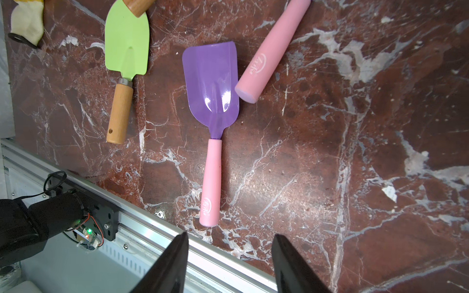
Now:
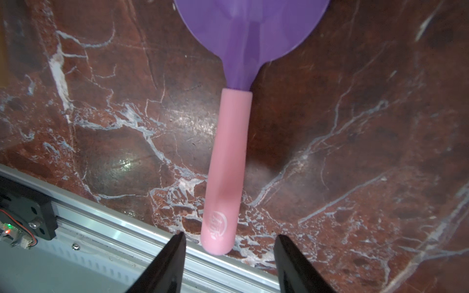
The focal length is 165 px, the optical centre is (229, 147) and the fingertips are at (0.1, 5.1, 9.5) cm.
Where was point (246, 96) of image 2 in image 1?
[218, 141]
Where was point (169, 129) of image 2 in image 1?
[187, 160]
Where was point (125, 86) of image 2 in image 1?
[169, 141]
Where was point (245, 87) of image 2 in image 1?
[218, 137]
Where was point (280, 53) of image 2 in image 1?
[230, 123]
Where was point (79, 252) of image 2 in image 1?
[126, 252]
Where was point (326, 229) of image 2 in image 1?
[277, 219]
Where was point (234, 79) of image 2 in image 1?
[213, 134]
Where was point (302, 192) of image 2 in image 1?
[256, 192]
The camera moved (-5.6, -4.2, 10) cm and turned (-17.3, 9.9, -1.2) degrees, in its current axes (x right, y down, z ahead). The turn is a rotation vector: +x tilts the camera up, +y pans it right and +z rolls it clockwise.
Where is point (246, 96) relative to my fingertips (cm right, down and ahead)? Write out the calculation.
Same point in image 1: (218, 141)
Lens distortion: small
Without the rotation = (218, 141) rotated by (17.3, -9.9, 1.2) degrees = (188, 87)
Shift in x = 188 − 246 = -58 px
Pixels from centre = 188 − 229 = -41 px
Depth = (focal length × move right − pixels from centre × move ahead) ÷ shift = (165 × (-5.6) − (-41) × 10) ÷ (-58) = (-924 − (-410)) ÷ (-58) = -514 ÷ (-58) = 8.9 cm
Right of the camera = (x − centre x) × depth ÷ focal length = (246 − 229) × 8.9 ÷ 165 = 0.9 cm
Down from the camera = (y − centre y) × depth ÷ focal length = (96 − 147) × 8.9 ÷ 165 = -2.8 cm
From the fingertips = (right, down, depth) − fingertips = (0.9, -2.8, 8.9) − (0.1, 5.1, 9.5) = (0.8, -7.9, -0.6) cm
Would closing now pinch that exact spot? no
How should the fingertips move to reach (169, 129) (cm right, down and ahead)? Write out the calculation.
Same point in image 1: (187, 160)
Lens distortion: small, but non-square pixels can throw off triangulation
Estimated depth ≈ 12.0 cm
Right of the camera = (x − centre x) × depth ÷ focal length = (169 − 229) × 12.0 ÷ 165 = -4.4 cm
Down from the camera = (y − centre y) × depth ÷ focal length = (129 − 147) × 12.0 ÷ 165 = -1.3 cm
From the fingertips = (right, down, depth) − fingertips = (-4.4, -1.3, 12.0) − (0.1, 5.1, 9.5) = (-4.5, -6.4, 2.5) cm
Would closing now pinch that exact spot? no
